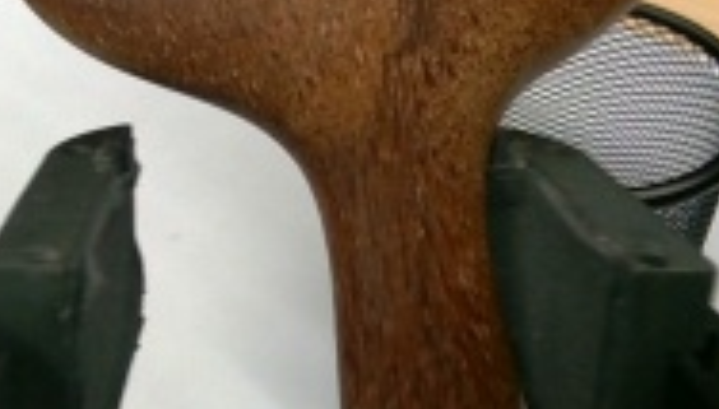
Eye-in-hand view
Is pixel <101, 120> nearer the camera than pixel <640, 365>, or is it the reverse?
Pixel <640, 365>, I think.
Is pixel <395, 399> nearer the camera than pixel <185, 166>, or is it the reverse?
Pixel <395, 399>, I think.
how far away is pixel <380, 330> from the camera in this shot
Roughly 82 mm.
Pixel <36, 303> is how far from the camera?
Around 68 mm.
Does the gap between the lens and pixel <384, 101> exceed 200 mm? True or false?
false
